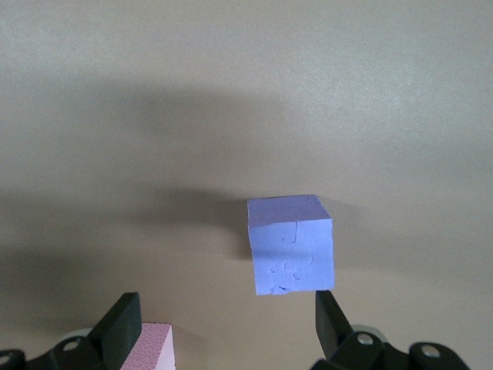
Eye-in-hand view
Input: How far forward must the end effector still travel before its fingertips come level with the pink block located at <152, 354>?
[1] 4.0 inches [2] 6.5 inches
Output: 1
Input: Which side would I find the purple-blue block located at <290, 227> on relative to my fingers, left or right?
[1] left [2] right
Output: 2
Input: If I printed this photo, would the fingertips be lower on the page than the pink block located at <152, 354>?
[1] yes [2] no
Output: 2
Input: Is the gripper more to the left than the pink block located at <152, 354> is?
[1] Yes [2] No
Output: 2
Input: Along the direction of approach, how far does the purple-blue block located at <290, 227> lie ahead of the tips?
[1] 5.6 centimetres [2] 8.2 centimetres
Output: 1
